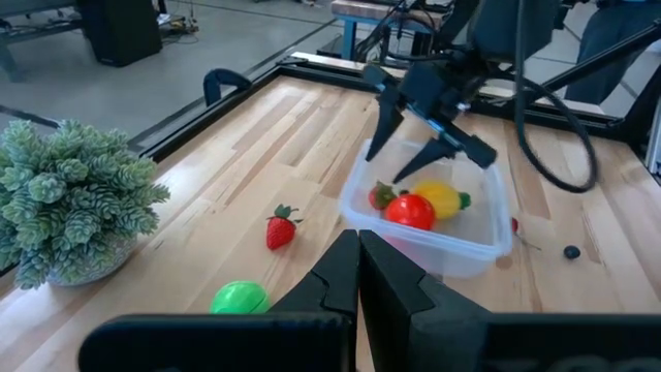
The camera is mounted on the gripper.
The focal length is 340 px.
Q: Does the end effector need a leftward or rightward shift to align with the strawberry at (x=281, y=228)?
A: left
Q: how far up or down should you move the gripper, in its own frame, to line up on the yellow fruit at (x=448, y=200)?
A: down by 9.3 centimetres
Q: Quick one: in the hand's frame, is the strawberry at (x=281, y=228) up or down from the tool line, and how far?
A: down by 11.0 centimetres
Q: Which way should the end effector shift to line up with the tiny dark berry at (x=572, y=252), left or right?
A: right
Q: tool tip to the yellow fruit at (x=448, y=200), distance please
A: 31.5 centimetres
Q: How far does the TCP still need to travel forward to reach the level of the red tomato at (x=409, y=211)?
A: 24.8 centimetres
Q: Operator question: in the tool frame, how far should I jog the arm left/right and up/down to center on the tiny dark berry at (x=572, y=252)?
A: right by 26.6 centimetres; down by 14.4 centimetres
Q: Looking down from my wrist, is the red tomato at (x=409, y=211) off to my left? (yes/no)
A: no
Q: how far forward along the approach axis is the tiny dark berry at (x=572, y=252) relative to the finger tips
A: 23.9 centimetres
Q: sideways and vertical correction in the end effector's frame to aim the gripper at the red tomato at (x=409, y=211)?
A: right by 7.4 centimetres; down by 9.6 centimetres
